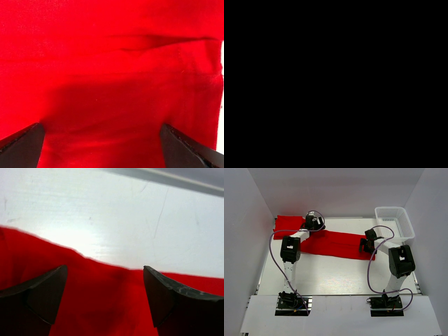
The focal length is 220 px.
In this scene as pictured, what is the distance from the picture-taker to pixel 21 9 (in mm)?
126

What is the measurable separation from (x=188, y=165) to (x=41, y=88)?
10.1 cm

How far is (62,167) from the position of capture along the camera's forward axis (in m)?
0.166

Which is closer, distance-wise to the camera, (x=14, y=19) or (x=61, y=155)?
(x=14, y=19)

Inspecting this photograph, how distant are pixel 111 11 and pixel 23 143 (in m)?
0.086

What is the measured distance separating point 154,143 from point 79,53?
0.266ft

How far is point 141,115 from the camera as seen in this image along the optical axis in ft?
0.480

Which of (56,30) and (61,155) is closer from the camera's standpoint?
(56,30)

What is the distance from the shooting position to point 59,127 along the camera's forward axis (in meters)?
0.154

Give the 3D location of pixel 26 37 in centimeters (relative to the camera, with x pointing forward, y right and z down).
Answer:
(13.6, -5.2, -2.8)

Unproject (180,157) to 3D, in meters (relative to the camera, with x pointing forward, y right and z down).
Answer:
(0.108, 0.035, 0.037)

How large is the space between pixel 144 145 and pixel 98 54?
7.2 cm

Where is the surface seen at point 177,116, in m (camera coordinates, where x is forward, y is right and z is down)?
(0.144, 0.043, 0.022)

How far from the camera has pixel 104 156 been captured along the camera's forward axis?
0.161 metres

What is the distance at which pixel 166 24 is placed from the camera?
127mm

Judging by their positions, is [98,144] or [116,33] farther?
[98,144]

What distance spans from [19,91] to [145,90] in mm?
84

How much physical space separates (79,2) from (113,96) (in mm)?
59

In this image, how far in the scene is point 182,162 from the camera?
0.344 feet

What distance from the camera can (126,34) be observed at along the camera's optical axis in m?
0.131

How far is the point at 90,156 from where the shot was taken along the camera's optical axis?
0.162 m
